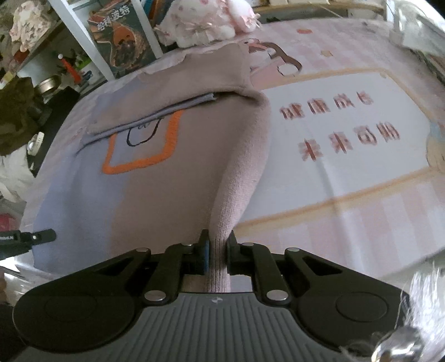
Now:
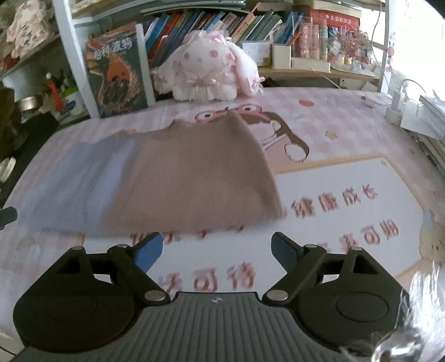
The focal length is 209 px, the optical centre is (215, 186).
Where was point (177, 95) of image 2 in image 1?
[180, 43]
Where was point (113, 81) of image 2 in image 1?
[120, 44]
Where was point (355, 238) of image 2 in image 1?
[346, 136]
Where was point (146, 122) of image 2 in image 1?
[156, 70]
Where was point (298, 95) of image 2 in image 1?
[296, 26]
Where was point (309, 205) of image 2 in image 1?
[298, 108]
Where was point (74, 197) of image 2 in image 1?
[97, 142]
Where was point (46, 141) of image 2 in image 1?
[70, 111]
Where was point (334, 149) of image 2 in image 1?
[328, 64]
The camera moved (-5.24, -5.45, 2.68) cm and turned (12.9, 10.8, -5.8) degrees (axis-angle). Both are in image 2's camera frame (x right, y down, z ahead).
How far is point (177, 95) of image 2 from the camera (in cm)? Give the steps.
Same point in image 1: (180, 43)
Lens distortion: too large to triangulate
Estimated depth ≈ 46.8 cm
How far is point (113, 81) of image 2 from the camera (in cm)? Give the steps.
Same point in image 1: (120, 44)
Lens distortion: too large to triangulate
Estimated depth ≈ 43.9 cm
